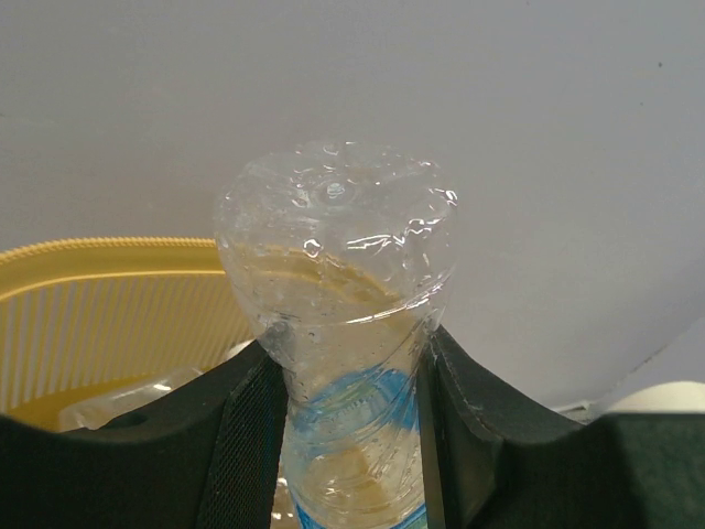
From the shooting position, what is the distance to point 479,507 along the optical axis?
64 millimetres

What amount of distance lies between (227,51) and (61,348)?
16.5cm

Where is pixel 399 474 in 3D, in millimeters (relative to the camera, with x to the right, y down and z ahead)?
(15, 67, 151)

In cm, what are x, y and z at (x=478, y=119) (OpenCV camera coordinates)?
(8.6, -9.9, 32.3)

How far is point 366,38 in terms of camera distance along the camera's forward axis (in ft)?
0.84

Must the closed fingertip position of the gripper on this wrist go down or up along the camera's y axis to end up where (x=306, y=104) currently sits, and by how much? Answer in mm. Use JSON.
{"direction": "up", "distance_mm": 111}

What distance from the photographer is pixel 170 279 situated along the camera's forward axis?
0.24 m

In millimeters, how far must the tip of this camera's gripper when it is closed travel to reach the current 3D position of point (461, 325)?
393

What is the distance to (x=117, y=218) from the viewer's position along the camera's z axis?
0.939 ft

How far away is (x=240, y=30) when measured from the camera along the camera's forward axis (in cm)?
23.5

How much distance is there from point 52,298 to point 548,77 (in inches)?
12.40

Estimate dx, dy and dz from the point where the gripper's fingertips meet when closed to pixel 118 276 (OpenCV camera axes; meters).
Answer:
(-0.108, -0.015, 0.075)

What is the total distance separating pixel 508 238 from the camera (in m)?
0.43

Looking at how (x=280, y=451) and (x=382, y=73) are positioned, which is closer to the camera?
(x=280, y=451)

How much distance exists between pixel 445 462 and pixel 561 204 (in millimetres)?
387

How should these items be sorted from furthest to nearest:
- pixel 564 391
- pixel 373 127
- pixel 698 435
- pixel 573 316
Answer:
pixel 564 391
pixel 573 316
pixel 373 127
pixel 698 435

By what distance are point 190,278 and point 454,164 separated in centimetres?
20.0

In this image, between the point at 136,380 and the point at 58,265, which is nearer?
the point at 58,265

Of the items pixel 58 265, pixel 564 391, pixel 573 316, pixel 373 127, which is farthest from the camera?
pixel 564 391

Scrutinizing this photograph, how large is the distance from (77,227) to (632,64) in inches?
15.07

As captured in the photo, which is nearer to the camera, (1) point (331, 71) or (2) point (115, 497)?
(2) point (115, 497)

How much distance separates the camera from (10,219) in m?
0.27

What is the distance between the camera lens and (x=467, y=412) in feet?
0.25

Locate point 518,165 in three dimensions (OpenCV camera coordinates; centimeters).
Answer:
(13.0, -7.7, 36.9)

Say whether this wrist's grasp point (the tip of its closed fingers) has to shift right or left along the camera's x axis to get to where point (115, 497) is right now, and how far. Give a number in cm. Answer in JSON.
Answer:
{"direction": "left", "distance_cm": 2.5}

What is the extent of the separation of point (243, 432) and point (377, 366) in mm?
53

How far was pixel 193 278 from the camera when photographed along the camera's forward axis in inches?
9.86
